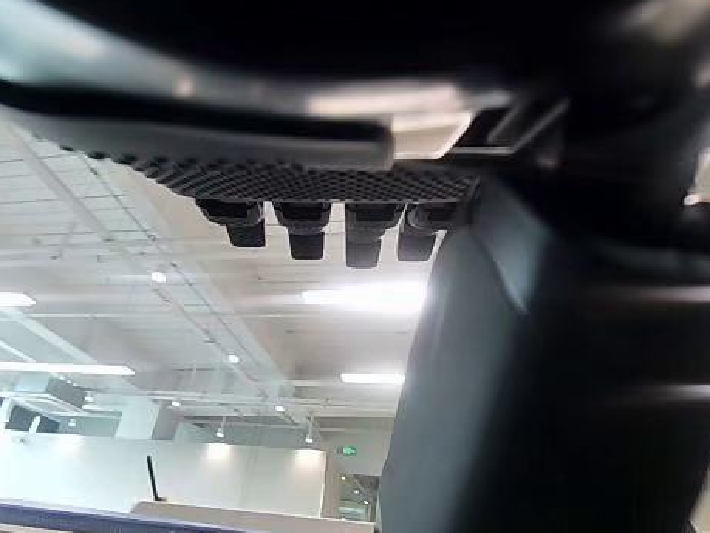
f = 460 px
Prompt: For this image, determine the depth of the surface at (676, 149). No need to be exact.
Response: about 47 mm

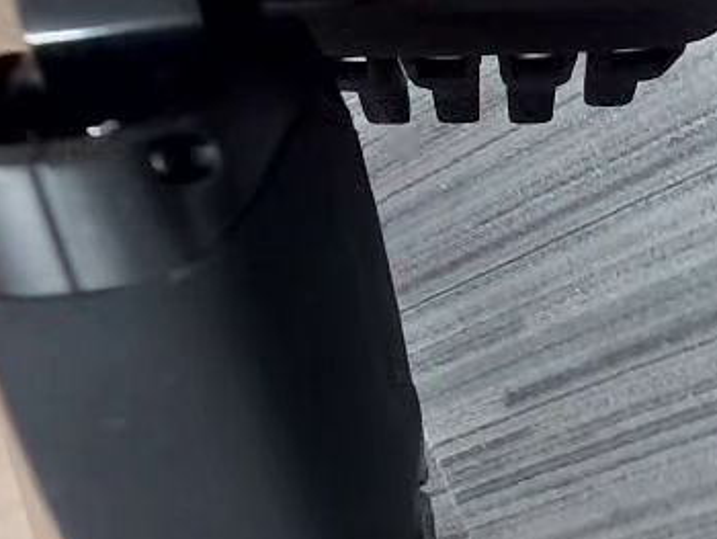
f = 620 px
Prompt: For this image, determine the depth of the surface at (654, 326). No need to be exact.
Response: about 531 mm

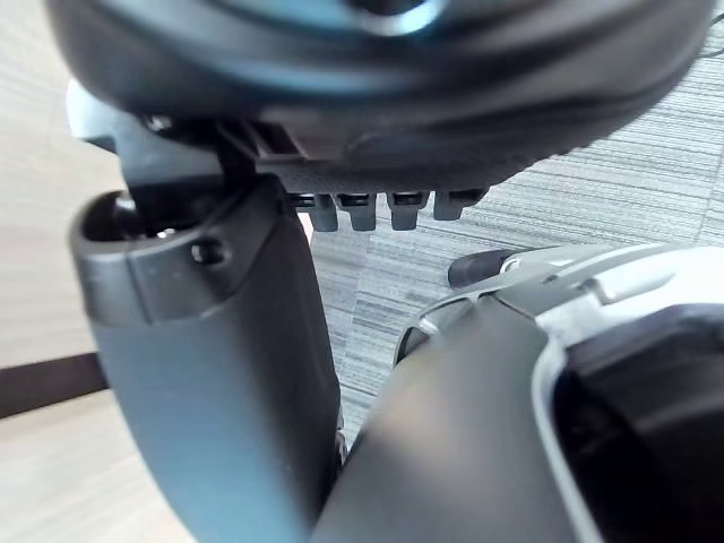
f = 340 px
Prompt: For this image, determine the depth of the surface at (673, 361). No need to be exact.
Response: about 64 mm

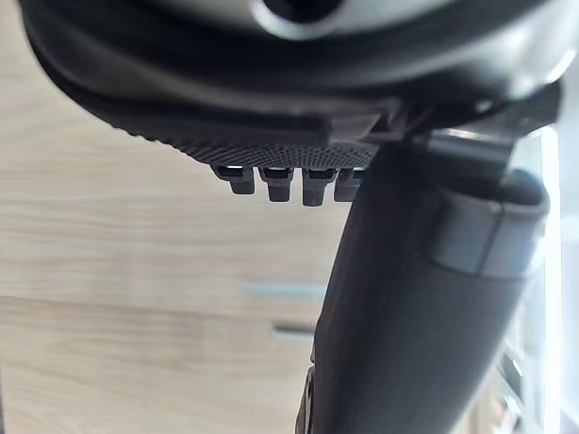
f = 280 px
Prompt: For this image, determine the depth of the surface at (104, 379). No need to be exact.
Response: about 432 mm

